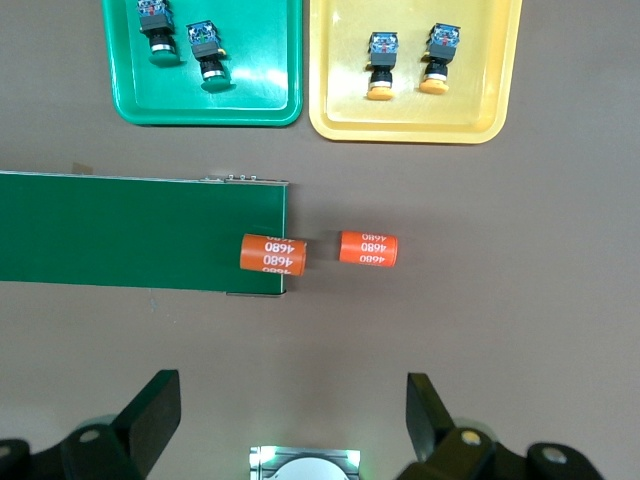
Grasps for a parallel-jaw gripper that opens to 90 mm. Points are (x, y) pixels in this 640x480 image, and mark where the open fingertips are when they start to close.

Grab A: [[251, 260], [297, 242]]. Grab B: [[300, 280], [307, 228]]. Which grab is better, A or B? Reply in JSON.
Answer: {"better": "B", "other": "too_narrow"}

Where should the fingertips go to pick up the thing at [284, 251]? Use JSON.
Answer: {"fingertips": [[272, 275], [275, 227]]}

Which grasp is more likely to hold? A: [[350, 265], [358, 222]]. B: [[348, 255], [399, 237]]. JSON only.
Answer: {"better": "A", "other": "finger_hits_object"}

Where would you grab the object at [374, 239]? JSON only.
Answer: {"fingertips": [[362, 272], [371, 217]]}

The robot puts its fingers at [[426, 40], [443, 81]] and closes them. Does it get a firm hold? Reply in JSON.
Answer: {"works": false, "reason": "too_narrow"}

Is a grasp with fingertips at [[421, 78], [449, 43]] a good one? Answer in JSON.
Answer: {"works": false, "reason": "too_narrow"}

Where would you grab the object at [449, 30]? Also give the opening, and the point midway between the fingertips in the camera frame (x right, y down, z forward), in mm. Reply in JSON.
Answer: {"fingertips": [[414, 57], [455, 64]], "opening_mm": 57, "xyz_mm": [151, -243, 517]}

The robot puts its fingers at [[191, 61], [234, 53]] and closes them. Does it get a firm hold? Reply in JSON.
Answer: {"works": true}

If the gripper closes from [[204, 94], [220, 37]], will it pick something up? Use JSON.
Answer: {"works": false, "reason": "finger_hits_object"}

